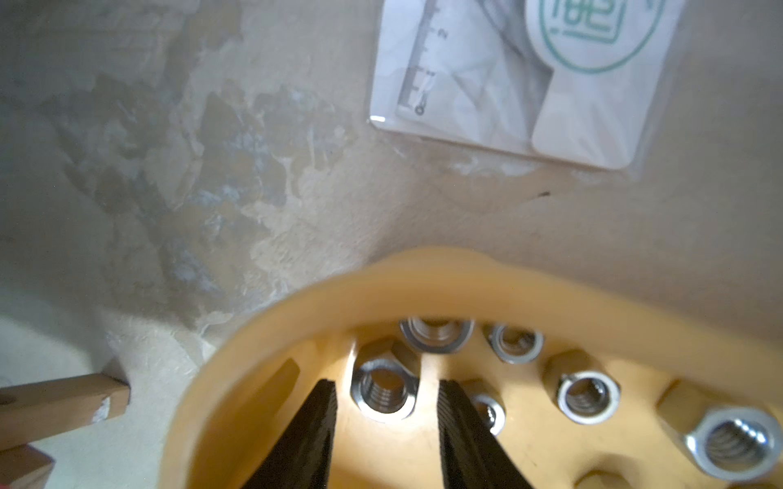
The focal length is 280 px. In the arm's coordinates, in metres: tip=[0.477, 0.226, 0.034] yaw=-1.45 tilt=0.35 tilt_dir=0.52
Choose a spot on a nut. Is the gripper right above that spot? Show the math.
Nut: pixel (387, 367)
Where the gripper would land: (388, 397)
Error right in the picture ≈ -0.001 m
Error up in the picture ≈ 0.012 m
Picture right, in the arm's axes = (cos(yaw), sin(yaw)) = (cos(-1.45), sin(-1.45)) = (0.121, -0.993)
Picture up, in the arm's axes = (-sin(yaw), cos(yaw)) = (0.993, 0.121)
Move = error right · picture right + error up · picture up = -0.001 · (0.121, -0.993) + 0.012 · (0.993, 0.121) = (0.012, 0.002) m
Goal = tip + move = (0.477, 0.226) + (0.012, 0.002) = (0.489, 0.228) m
Length of the move = √(0.012² + 0.002²) = 0.012 m
Lined up (within 0.02 m)? 0.012 < 0.02, so yes
